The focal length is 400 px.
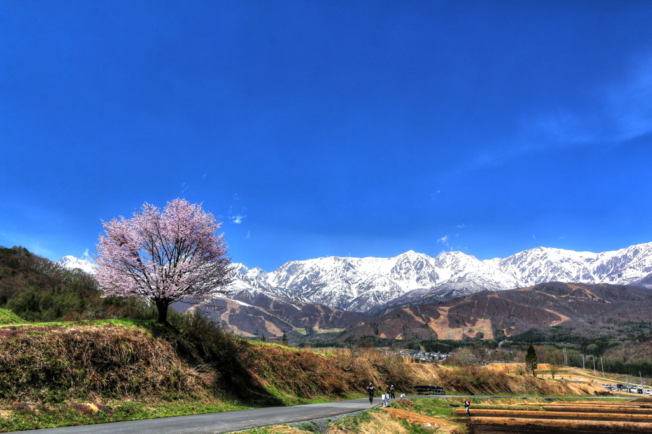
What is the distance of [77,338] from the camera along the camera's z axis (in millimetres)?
21453

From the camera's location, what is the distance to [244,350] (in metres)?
35.6

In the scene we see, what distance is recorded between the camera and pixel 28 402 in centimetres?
1736

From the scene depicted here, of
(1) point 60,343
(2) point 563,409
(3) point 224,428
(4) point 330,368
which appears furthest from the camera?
(2) point 563,409

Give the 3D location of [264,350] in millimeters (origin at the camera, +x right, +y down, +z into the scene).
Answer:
(-5962, 12944, 38625)

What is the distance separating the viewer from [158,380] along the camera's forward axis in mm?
23484

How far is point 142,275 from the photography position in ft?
92.5

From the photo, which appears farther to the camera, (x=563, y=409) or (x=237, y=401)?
(x=563, y=409)

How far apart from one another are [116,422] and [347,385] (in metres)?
30.5

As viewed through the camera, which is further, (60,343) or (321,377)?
(321,377)

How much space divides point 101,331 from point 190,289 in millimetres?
6714

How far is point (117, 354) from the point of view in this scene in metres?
22.6

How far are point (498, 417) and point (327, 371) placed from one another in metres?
18.7

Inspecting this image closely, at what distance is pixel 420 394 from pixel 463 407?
7.86 m

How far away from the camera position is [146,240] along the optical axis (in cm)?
2894

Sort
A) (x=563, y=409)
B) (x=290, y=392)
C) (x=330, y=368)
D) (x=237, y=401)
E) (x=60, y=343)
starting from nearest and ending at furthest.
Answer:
1. (x=60, y=343)
2. (x=237, y=401)
3. (x=290, y=392)
4. (x=330, y=368)
5. (x=563, y=409)

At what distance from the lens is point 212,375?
26.7m

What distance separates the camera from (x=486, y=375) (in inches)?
2827

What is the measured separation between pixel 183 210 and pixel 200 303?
700 centimetres

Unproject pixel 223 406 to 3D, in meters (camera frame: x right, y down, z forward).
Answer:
(-6.40, 11.91, 24.94)

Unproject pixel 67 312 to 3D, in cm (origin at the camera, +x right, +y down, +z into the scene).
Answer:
(-2278, 843, 3503)

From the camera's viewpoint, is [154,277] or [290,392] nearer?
[154,277]

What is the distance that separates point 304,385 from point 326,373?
17.2ft
